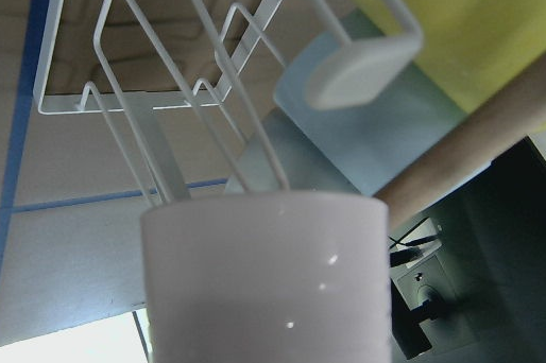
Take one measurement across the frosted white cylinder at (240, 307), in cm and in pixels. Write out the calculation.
True size ≈ 5.7 cm
Edge pixels: (148, 309), (389, 305)
Size in pixels = √((389 − 148)² + (309 − 305)²) = 241 px
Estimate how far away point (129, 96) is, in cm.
32.8
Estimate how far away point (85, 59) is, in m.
0.289
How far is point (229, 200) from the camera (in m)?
0.102
